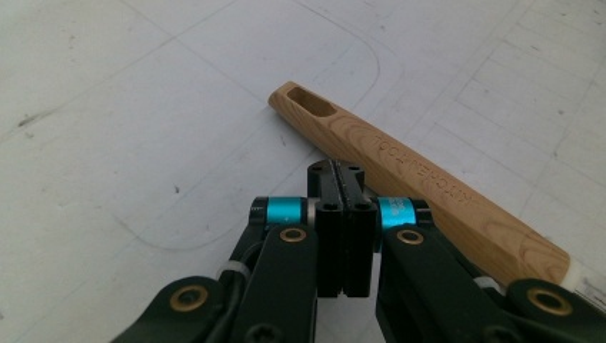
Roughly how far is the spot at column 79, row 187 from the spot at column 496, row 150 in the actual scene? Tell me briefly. Approximately 6.9 inches.
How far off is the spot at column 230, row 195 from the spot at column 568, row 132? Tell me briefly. ~6.1 inches
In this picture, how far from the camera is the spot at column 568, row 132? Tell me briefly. Somewhere near 5.6 inches.
